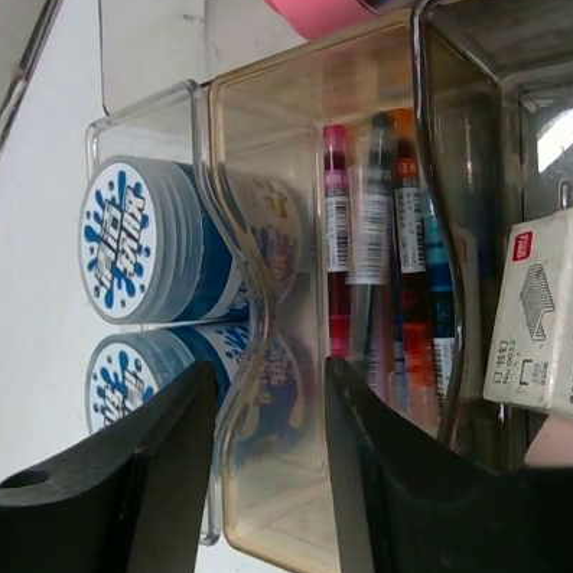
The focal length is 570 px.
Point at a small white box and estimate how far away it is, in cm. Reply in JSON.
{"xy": [554, 312], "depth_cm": 14.8}
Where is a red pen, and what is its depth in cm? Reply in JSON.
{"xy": [334, 133], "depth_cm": 22.8}
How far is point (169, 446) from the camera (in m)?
0.091
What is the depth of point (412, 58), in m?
0.141
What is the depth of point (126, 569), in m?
0.064
